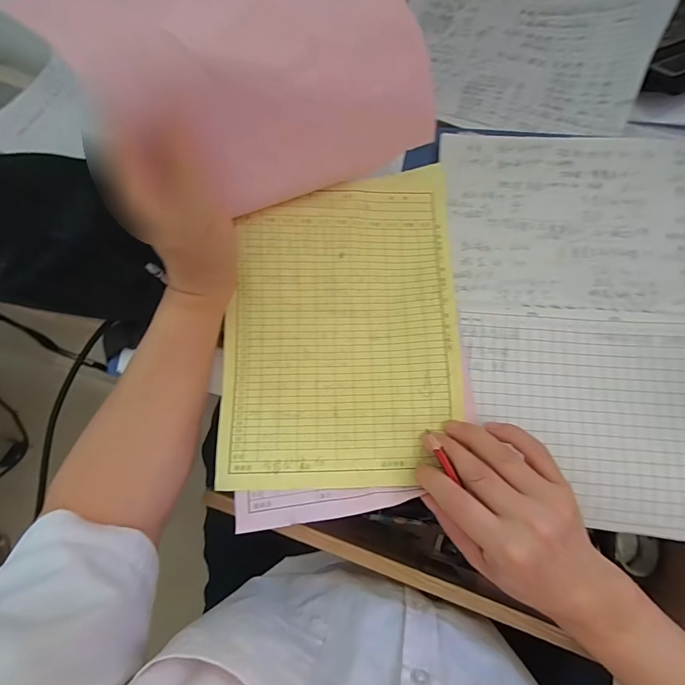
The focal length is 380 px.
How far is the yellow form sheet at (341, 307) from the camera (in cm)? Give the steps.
Edges: (339, 186), (339, 489)
Real size ≈ 25.2 cm
Size in the image = 489 − 186 = 303 px
Depth = focal length × real size / size in the image = 380 × 25.2 / 303 = 31.6 cm
